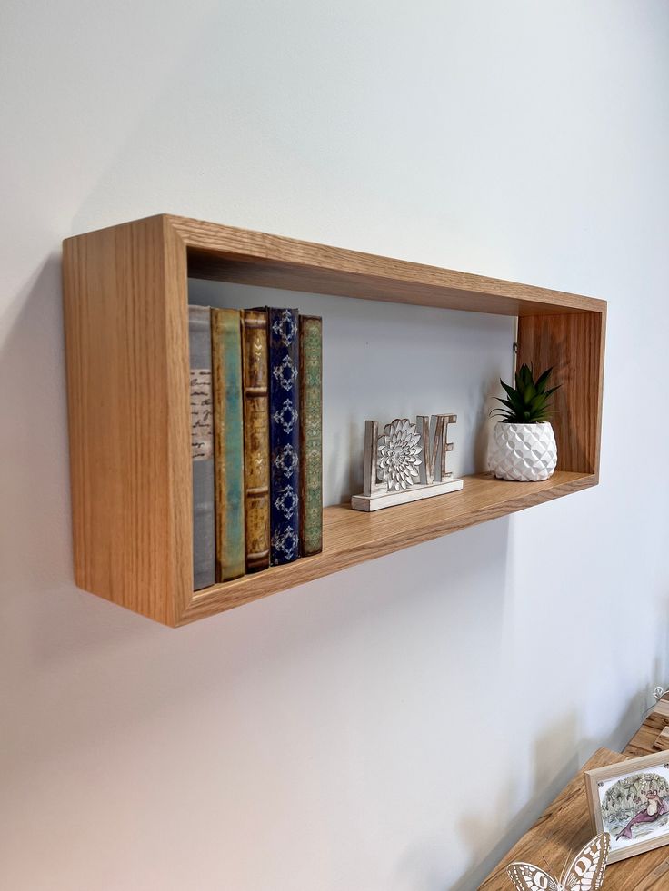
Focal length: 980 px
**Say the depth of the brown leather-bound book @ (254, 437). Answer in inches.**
I'd estimate 31in.

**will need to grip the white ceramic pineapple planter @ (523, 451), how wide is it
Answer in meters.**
Roughly 0.09m.

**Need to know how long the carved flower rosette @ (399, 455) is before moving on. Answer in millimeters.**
82mm.

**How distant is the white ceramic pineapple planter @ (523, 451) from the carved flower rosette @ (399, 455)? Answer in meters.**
I'd say 0.22m.

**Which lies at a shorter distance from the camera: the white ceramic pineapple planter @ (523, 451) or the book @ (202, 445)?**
The book is closer.

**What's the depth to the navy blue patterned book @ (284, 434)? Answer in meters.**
The navy blue patterned book @ (284, 434) sits about 0.81m away.

